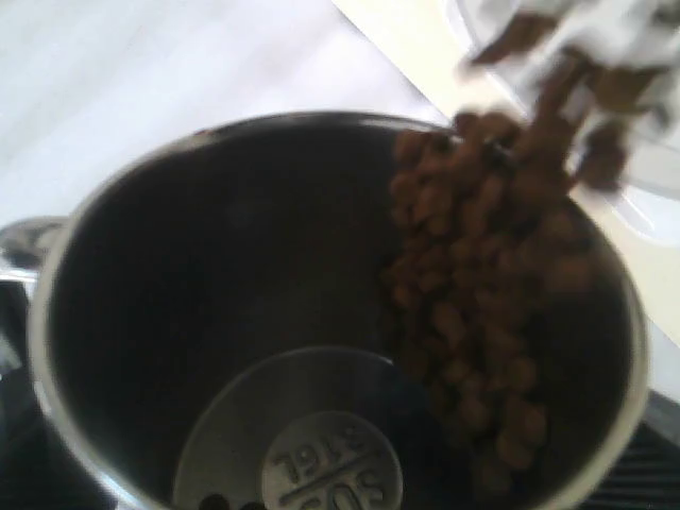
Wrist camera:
Estimate the distance between the camera and the surface at column 636, row 211. I need it in centimetres. Around 42.6cm.
Given 100cm, is the surface at column 87, row 67 nearer the camera than that? yes
i need the depth for the surface at column 69, row 108
I need it in centimetres. Approximately 55.9cm.
Depth to the surface at column 126, row 77, please. I need it in centimetres. Looks like 56.8cm.
I want to know how far the surface at column 395, row 80 is from the camera. I need it in centimetres. I'd estimate 57.6cm.
Could you estimate how far the surface at column 35, row 95 is from the camera, in centimetres? The surface at column 35, row 95 sits about 56.2cm away.
